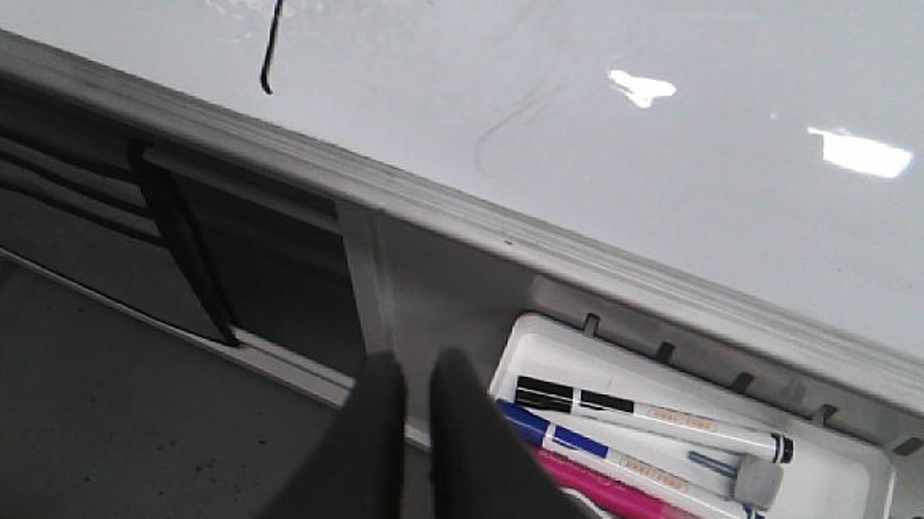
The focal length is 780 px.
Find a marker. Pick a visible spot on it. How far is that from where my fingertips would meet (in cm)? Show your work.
Where the fingertips would meet: at (424, 406), depth ~ 11.7 cm
Marker: at (535, 393), depth ~ 43.2 cm
Forward = object depth - fingertip depth = 43.2 - 11.7 = 31.5 cm
Right of the fingertips ~ 6.3 cm
Down from the fingertips ~ 7.8 cm
Distance = sqrt(forward**2 + right**2 + down**2) = sqrt(31.5**2 + 6.3**2 + 7.8**2) = 33.1 cm
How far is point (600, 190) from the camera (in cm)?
29.9
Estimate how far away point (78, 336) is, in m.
1.238
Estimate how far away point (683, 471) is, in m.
0.414
